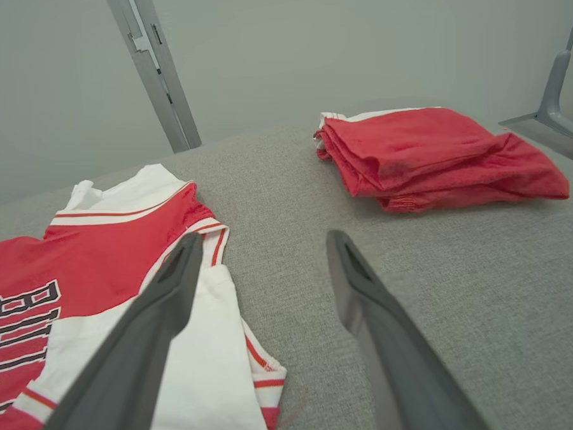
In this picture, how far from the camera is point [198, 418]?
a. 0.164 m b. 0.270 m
a. 0.164 m
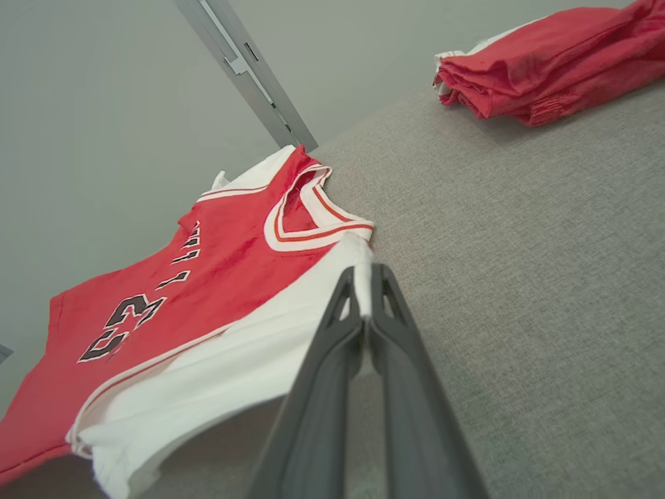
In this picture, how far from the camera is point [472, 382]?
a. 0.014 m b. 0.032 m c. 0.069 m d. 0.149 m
d. 0.149 m
